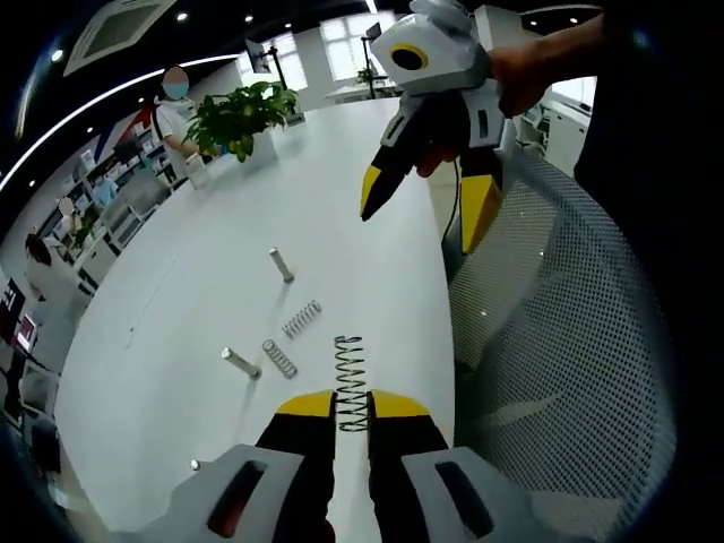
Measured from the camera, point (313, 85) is 151.7 inches away.
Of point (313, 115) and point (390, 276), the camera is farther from point (313, 115).
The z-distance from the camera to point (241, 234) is 17.4 inches.
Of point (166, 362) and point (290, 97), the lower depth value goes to point (166, 362).
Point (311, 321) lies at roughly 11.0 inches from the camera.
